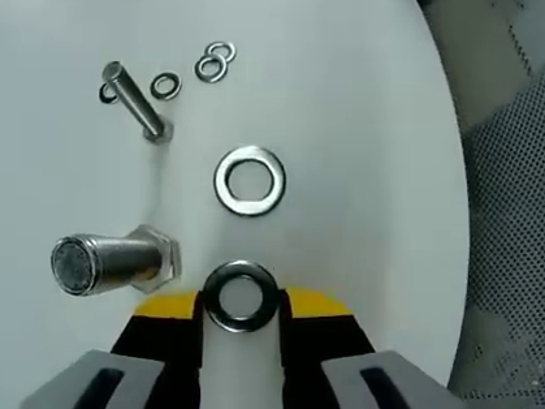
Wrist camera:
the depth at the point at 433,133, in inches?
5.9 inches.

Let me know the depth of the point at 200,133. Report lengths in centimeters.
14.1 centimeters.

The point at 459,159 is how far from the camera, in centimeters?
15.0 centimeters.

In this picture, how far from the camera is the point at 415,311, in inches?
5.3 inches.

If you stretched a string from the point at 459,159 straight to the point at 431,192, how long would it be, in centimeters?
3.7 centimeters.

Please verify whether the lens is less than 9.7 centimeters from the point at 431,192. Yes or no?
No.

